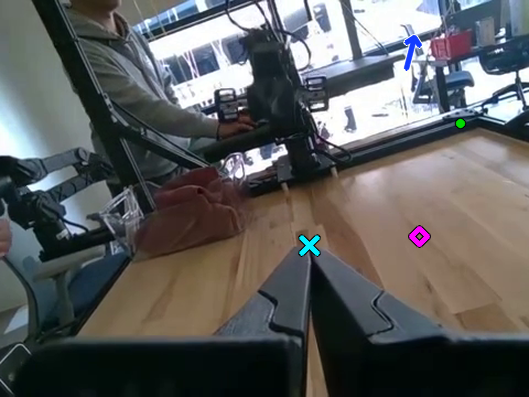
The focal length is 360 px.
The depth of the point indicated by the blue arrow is 295 cm.
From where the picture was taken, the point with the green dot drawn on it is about 71 cm away.
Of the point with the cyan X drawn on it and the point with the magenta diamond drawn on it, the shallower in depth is the point with the magenta diamond drawn on it.
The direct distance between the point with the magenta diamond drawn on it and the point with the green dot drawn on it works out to 41 cm.
